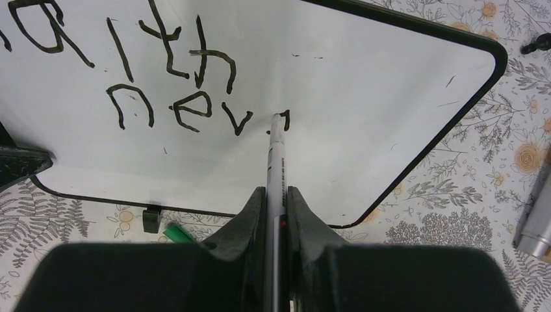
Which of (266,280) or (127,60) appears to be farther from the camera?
(127,60)

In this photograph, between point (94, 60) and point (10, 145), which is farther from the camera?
point (10, 145)

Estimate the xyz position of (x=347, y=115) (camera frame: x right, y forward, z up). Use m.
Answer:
(0.045, 0.180, 0.028)

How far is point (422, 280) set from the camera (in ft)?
0.103

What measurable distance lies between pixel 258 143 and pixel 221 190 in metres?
0.069

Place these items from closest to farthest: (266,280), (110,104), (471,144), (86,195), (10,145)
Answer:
(266,280) < (110,104) < (10,145) < (86,195) < (471,144)

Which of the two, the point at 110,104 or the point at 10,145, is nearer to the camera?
the point at 110,104

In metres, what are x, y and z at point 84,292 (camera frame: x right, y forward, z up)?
(-0.022, 0.031, -0.015)

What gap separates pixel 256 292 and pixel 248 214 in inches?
1.20

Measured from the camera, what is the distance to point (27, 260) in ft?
0.868

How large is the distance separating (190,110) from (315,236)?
0.131 metres

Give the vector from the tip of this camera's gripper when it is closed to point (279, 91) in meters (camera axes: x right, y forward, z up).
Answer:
(0.002, 0.019, 0.059)

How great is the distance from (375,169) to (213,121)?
12.8cm

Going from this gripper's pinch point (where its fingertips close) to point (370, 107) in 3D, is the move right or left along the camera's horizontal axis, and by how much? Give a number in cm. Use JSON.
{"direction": "right", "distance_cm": 5.8}

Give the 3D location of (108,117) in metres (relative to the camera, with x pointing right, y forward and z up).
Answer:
(-0.112, 0.184, 0.028)

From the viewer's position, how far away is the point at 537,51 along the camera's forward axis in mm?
363

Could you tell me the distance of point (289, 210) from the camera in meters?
0.108

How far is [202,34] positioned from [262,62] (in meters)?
0.034

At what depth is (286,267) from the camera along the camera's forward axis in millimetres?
94

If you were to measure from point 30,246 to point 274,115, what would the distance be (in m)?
0.272

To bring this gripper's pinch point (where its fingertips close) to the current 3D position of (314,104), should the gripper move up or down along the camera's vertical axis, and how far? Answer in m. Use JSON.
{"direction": "up", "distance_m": 0.052}

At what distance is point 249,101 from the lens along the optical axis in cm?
17.4

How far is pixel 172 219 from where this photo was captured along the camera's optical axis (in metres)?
0.287

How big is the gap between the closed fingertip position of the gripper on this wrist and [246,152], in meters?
0.068

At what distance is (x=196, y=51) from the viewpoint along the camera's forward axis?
15.0 centimetres

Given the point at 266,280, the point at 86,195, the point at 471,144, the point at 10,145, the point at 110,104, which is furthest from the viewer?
the point at 471,144

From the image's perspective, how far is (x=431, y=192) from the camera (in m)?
0.341
